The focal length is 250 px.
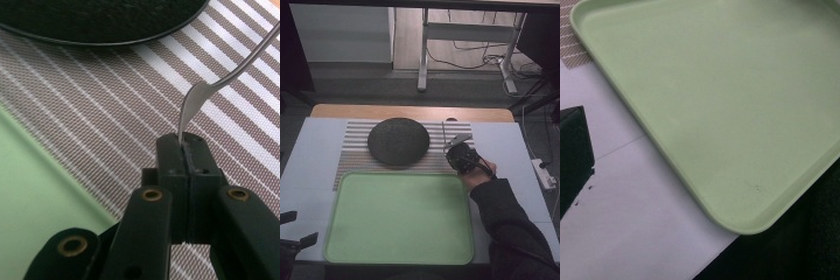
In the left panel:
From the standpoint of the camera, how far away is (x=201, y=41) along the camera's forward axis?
0.196 m

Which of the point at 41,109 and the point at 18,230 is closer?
the point at 18,230

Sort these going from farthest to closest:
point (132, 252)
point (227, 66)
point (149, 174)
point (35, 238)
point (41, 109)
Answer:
point (227, 66), point (41, 109), point (35, 238), point (149, 174), point (132, 252)

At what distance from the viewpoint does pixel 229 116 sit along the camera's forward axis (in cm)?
17.6

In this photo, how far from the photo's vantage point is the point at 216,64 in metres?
0.190

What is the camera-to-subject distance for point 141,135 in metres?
0.159

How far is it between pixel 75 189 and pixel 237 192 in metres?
0.088

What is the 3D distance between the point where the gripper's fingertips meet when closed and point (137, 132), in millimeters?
52

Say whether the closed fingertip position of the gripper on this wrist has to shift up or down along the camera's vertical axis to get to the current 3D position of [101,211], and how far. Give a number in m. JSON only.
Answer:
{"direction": "down", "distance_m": 0.030}

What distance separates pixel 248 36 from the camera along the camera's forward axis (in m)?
0.208

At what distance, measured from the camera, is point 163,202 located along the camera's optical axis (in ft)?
0.231

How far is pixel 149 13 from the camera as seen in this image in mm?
181

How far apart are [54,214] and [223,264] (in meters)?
0.091

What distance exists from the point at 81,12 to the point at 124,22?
29mm

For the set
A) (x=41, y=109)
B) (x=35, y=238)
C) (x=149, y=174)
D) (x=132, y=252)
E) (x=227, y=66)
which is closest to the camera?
(x=132, y=252)

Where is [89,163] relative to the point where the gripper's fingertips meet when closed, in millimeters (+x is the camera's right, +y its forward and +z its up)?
(-45, 35, -7)

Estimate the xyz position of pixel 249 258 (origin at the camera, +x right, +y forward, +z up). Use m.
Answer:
(0.023, 0.052, -0.025)

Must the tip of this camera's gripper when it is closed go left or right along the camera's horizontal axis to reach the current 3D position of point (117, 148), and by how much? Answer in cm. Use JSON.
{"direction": "left", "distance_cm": 2.9}

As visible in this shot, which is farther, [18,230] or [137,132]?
[137,132]

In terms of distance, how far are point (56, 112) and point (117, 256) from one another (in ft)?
0.391

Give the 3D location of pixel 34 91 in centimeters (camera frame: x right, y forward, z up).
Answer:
(-6.4, 15.7, 2.9)

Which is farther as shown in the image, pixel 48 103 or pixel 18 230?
pixel 48 103

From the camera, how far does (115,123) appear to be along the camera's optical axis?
0.159m

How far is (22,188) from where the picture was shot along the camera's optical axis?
0.134m

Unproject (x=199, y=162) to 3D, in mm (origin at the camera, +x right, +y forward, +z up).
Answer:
(21, 88, -8)

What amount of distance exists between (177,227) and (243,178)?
97 mm
